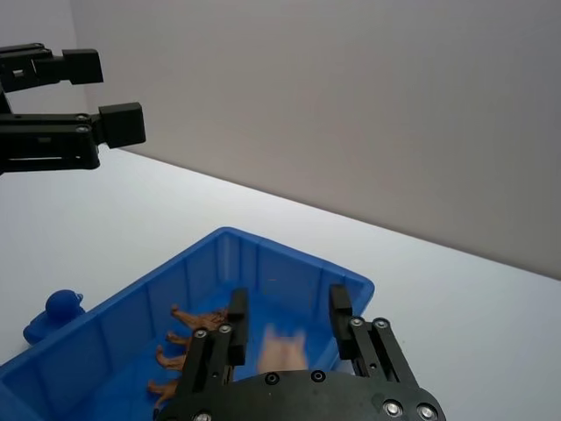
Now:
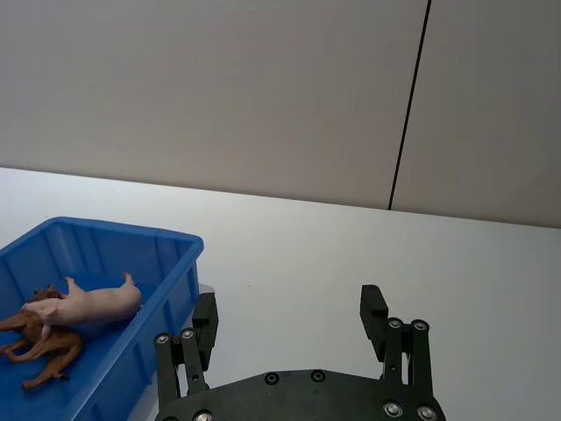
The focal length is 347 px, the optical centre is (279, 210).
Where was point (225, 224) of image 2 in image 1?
[373, 262]
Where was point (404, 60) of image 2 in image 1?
out of view
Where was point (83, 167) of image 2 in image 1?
[235, 175]
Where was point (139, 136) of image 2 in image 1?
[295, 154]
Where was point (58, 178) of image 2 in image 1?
[211, 181]
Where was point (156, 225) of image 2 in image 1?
[302, 248]
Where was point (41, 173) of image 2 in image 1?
[198, 174]
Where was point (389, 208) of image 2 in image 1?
out of view
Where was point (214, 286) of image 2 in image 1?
hidden
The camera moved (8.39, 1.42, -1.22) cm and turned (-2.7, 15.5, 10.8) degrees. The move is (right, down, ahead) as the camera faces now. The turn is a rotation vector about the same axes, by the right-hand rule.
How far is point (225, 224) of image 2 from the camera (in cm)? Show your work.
In image 1: (373, 262)
Lens distortion: small
With the camera's turn undone = (373, 262) rotated by (2.7, -15.5, -10.8) degrees = (283, 235)
Parallax in x = 283 - 225 = 58 px
Pixels from centre = 283 - 279 = 4 px
Depth = (focal length * move right - pixels from centre * move ahead) / parallax = (347 * 8.39 - 4 * (-1.22)) / 58 = (2911.33 - (-4.88)) / 58 = 2916.21 / 58 = 50.3 cm
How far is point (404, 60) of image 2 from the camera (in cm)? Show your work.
In image 1: out of view, so can't triangulate
Estimated depth: about 44.7 cm
